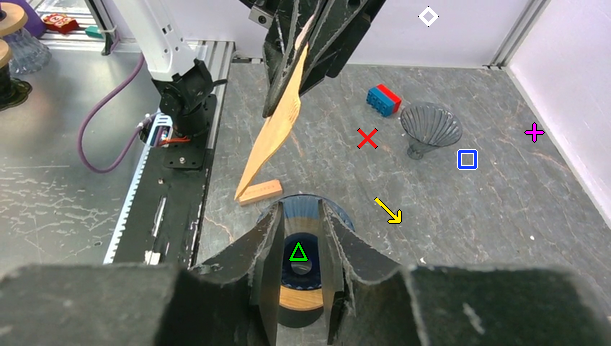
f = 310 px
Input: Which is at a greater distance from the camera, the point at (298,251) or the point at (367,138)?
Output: The point at (367,138).
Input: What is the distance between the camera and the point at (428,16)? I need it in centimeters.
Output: About 75.6 cm.
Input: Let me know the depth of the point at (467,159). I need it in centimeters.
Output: About 61.4 cm.
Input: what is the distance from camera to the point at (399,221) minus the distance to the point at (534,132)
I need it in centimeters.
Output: About -14.5 cm.
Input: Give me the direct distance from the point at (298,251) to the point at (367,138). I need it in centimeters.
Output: About 34.7 cm.
